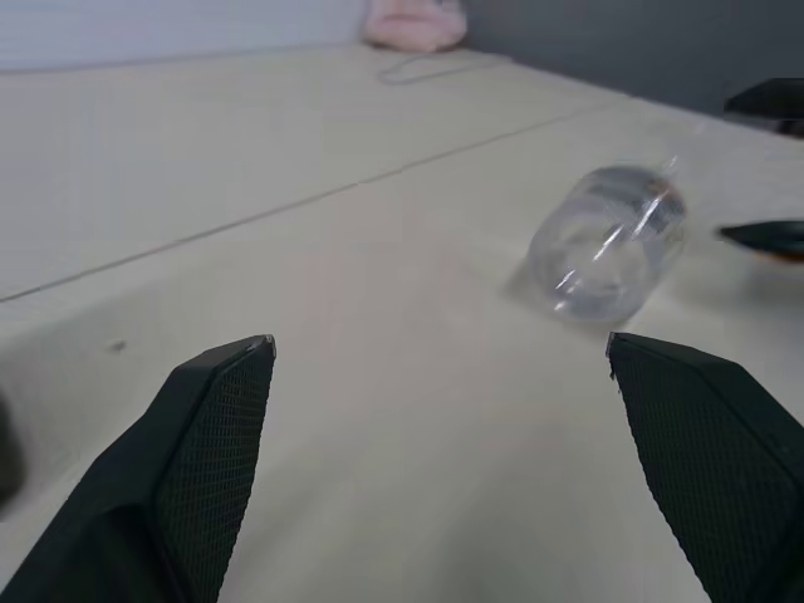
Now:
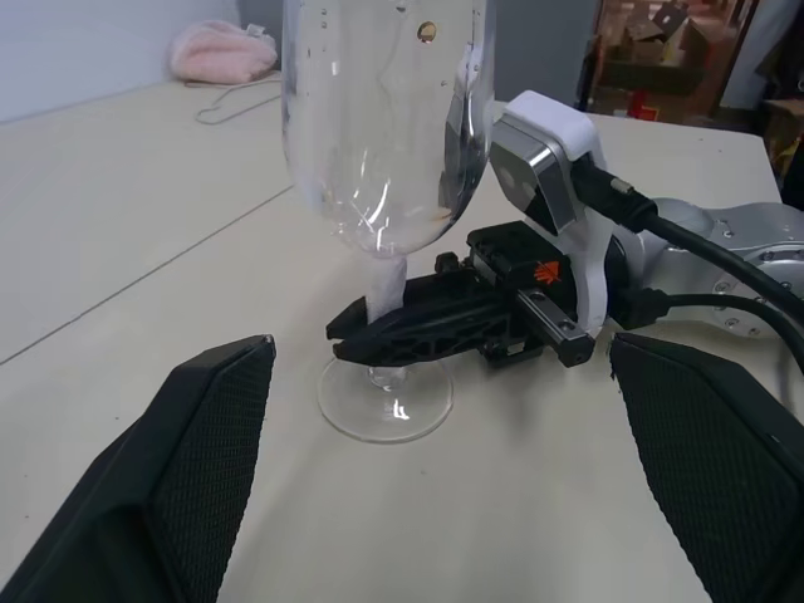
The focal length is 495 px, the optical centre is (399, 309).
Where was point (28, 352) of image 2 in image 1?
[201, 249]
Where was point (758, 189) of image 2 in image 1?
out of view
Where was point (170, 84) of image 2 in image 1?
[359, 45]
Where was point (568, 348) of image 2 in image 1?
moved
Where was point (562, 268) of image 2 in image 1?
moved
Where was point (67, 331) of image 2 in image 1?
[235, 239]
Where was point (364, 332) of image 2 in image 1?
moved
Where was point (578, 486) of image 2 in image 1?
hidden
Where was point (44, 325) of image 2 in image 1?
[218, 230]
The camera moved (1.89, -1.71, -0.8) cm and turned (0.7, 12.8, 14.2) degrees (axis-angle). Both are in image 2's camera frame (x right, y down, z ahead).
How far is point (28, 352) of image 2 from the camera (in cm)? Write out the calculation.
In image 1: (201, 249)
Lens distortion: small
Without the rotation = (201, 249) rotated by (-0.7, -12.8, -14.2) degrees = (49, 319)
Parallax in y = 319 - 352 = -33 px
Pixels from centre = 319 - 309 = 10 px
Depth = (focal length * move down - pixels from centre * move ahead) / parallax = (495 * (-1.71) - 10 * (-0.8)) / (-33) = (-846.45 - (-8)) / (-33) = -838.45 / (-33) = 25.4 cm
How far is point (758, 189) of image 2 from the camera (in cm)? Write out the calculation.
In image 1: out of view, so can't triangulate
Depth ≈ 45.8 cm
